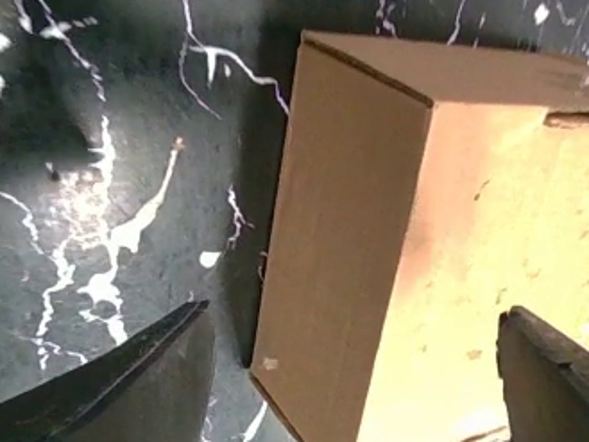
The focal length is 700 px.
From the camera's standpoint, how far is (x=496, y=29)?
0.730ft

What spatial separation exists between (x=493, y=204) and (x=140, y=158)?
90 millimetres

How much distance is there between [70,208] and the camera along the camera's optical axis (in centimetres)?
18.1

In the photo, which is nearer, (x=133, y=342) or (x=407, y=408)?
(x=133, y=342)

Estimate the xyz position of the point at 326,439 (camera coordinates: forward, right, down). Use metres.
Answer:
(0.193, 0.009, 0.061)

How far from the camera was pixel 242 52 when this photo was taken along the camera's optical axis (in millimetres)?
185

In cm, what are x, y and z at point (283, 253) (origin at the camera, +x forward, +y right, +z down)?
(20.8, -0.3, 1.0)

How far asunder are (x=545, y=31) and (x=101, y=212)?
157mm

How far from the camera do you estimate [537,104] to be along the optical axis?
0.519 feet

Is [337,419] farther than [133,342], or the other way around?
[337,419]

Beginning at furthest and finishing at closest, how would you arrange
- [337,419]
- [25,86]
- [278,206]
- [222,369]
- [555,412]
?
[222,369] > [278,206] > [337,419] > [25,86] > [555,412]

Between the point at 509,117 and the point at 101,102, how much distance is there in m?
0.097

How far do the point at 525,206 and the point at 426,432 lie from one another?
0.228 feet

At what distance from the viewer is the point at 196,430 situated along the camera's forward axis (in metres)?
0.136

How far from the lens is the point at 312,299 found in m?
0.194

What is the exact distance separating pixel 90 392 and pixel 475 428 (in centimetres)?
14.1

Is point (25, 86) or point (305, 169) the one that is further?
point (305, 169)

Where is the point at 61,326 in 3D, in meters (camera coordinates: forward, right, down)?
(0.195, -0.062, 0.029)

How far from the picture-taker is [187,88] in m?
0.182

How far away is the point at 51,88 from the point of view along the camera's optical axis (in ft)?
0.546

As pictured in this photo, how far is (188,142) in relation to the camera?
0.189 m

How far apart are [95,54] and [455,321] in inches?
4.32

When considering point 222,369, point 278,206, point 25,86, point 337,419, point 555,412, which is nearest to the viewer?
point 555,412
